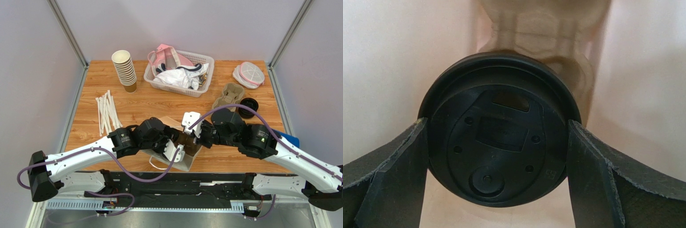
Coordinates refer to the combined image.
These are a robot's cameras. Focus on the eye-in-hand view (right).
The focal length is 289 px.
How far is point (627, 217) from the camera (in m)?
0.072
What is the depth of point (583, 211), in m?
0.111
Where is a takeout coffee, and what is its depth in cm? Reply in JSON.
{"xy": [494, 160], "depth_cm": 14.1}
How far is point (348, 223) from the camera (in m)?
0.062
